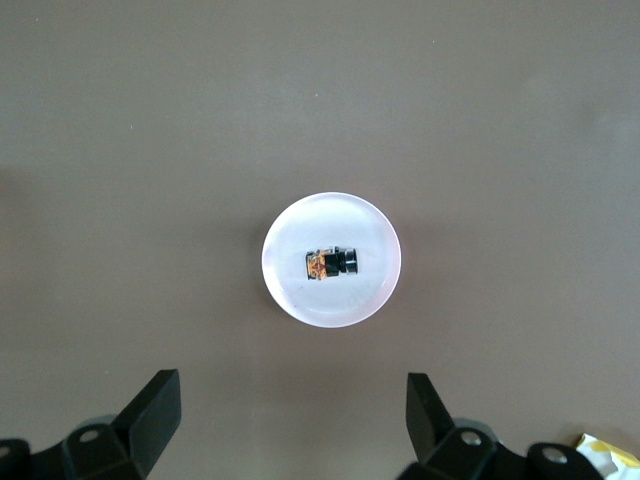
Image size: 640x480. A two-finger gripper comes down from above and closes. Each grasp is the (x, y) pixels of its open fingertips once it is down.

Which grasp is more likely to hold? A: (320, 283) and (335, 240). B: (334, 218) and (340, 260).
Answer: A

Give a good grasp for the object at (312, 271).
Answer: [[327, 239], [334, 279]]

